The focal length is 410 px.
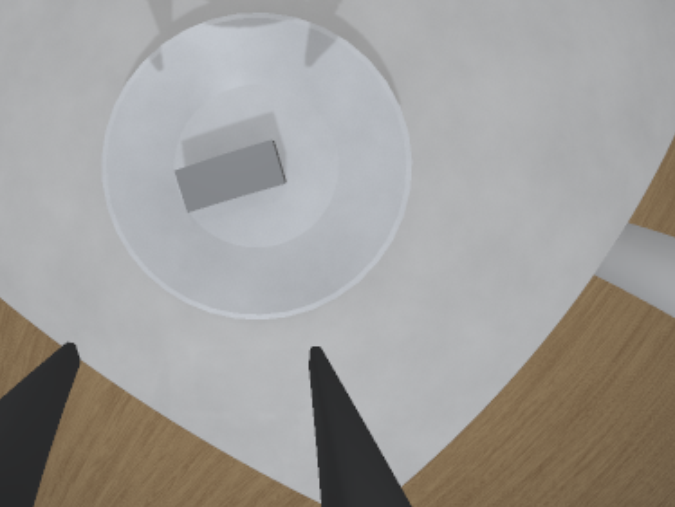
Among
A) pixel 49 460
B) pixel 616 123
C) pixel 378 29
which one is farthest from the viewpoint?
pixel 49 460

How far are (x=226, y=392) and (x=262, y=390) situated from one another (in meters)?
0.025

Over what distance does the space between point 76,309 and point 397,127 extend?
0.751ft

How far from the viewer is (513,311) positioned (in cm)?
25.6

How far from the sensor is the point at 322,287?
220mm

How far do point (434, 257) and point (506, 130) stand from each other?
0.090 m

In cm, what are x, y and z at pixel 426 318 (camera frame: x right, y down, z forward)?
(5.7, 3.9, 25.2)

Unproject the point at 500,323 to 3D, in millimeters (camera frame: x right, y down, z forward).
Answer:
(110, 44, 257)

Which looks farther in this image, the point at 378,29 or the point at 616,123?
the point at 616,123

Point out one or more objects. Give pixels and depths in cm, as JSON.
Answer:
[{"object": "block", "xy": [230, 175], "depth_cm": 19.9}, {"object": "plate", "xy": [244, 105], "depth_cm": 21.2}]

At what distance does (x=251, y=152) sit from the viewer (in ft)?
0.649

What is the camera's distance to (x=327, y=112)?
21.5 cm

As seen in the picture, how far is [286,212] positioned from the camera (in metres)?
0.227

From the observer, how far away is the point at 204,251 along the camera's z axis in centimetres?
22.3

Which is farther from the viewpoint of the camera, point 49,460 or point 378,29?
point 49,460

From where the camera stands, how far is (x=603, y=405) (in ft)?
3.940

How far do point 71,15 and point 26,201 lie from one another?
0.127 m

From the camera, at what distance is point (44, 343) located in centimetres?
99.4
